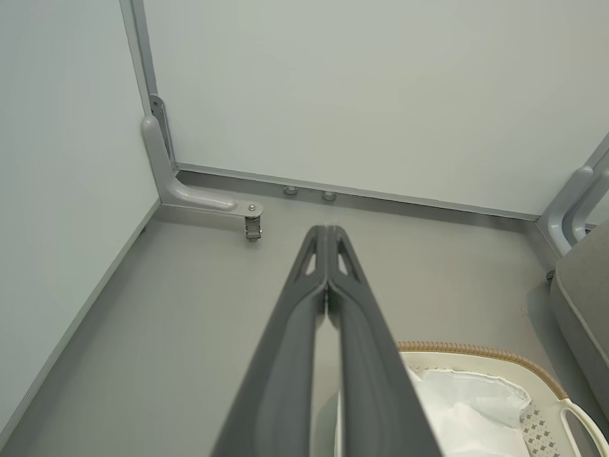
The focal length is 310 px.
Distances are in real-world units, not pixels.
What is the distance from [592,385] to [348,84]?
2.172 feet

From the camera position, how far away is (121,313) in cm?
53.4

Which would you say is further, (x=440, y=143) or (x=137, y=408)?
(x=440, y=143)

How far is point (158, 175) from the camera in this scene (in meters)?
0.576

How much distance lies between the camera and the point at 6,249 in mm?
311

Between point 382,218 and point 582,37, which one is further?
point 382,218

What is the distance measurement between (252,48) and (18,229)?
434 millimetres

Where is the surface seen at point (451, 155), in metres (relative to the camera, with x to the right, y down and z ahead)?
(0.319, -0.159, 0.656)

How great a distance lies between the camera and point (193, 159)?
27.57 inches

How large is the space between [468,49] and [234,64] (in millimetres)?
415

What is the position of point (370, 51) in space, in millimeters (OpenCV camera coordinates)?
(116, -311, 528)

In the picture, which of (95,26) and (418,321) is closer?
(95,26)

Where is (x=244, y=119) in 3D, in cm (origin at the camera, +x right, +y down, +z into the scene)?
(-12.0, -22.1, 62.7)

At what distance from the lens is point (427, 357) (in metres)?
0.389

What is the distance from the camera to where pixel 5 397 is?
0.338m

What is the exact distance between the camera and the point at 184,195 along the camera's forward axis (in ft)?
1.992

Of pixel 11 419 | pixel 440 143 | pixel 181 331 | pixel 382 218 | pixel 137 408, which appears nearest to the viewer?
pixel 11 419

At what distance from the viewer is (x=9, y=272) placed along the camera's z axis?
320 mm

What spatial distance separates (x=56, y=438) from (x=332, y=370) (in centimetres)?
38.2

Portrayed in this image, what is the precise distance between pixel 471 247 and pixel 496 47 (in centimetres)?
43.3

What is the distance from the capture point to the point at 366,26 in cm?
50.3

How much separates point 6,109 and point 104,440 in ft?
1.338

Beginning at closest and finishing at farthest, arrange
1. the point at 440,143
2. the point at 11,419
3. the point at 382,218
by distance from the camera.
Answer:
1. the point at 11,419
2. the point at 440,143
3. the point at 382,218
